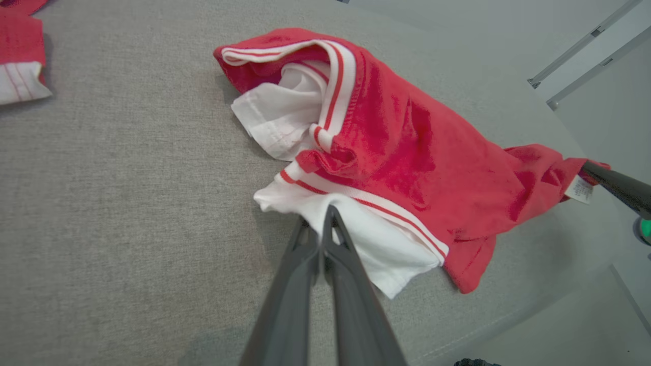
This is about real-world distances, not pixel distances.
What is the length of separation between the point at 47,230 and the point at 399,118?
215mm

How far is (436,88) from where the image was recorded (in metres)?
0.335

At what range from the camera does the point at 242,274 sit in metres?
0.154

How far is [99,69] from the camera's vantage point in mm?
168

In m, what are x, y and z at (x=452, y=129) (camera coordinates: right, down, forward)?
(0.110, -0.056, 0.213)

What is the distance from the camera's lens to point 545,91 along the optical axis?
1.046 m

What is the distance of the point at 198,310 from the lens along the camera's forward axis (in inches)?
5.49

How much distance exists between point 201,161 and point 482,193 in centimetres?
23.7

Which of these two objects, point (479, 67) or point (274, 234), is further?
point (479, 67)

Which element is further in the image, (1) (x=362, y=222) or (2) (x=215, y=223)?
(2) (x=215, y=223)

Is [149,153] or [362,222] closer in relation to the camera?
[362,222]

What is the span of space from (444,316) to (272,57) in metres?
0.233

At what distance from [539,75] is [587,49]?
7.05 inches

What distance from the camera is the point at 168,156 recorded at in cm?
16.1

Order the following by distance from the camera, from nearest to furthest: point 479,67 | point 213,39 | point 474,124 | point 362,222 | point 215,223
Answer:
1. point 362,222
2. point 215,223
3. point 213,39
4. point 474,124
5. point 479,67

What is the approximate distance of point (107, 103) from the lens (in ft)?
0.525

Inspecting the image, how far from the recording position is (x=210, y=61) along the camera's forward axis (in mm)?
207

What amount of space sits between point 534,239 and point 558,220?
0.082 meters

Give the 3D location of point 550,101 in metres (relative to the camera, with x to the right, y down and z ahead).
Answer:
(0.972, -0.404, 1.031)

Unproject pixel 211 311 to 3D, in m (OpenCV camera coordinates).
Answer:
(-0.066, 0.067, 0.142)

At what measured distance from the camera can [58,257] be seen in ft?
0.405

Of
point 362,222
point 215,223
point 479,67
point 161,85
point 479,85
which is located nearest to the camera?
point 362,222

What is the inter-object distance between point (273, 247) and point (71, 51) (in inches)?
7.93
